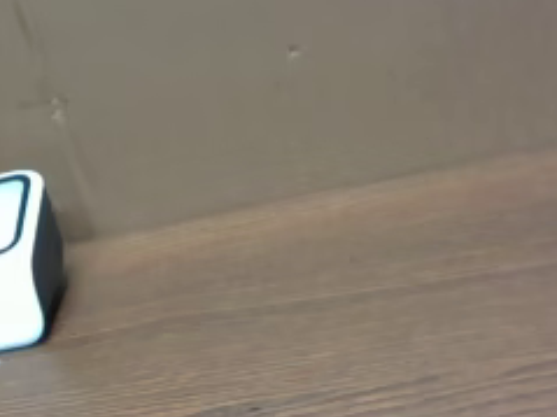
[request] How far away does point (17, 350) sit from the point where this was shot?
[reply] 49.7 centimeters
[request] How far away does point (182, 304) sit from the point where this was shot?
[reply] 51.9 centimeters
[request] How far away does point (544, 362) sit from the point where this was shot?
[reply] 40.2 centimeters
